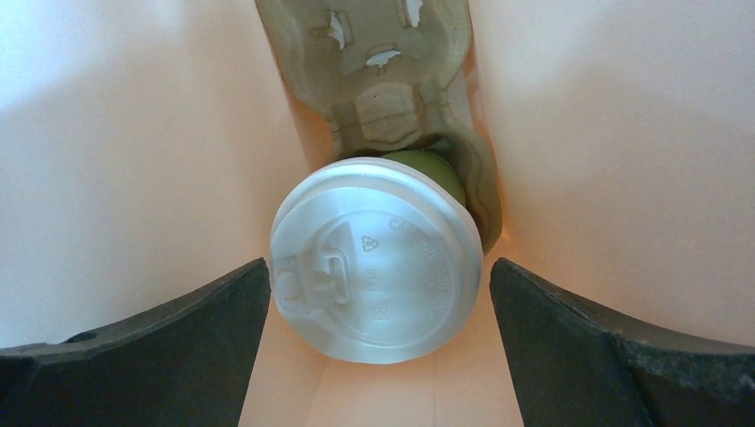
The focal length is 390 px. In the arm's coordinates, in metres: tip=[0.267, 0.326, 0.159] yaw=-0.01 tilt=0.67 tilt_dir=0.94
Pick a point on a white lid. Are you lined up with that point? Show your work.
White lid: pixel (379, 259)
Spot straight below the gripper: (379, 265)
Offset right in the image ≈ -0.006 m
Offset up in the image ≈ 0.010 m
Image right, in the arm's axes = (cos(yaw), sin(yaw)) = (cos(-0.01), sin(-0.01)) = (1.000, -0.010)
Image up, in the arm's axes = (-sin(yaw), cos(yaw)) = (0.010, 1.000)
Move = offset right × image right + offset up × image up = -0.006 × (1.000, -0.010) + 0.010 × (0.010, 1.000) = (-0.006, 0.010) m
New position = tip + move = (0.267, 0.326) + (-0.006, 0.010) = (0.261, 0.336) m
Length of the move = √((-0.006)² + 0.010²) = 0.012 m
Lined up (within 0.02 m)? 0.012 < 0.02, so yes
